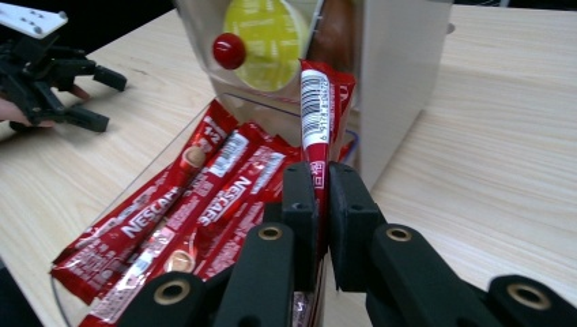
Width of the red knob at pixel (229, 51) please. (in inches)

0.6 inches

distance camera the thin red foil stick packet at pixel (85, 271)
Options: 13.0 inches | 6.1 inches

6.1 inches

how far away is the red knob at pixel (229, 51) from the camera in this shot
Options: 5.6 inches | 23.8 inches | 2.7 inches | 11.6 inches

5.6 inches

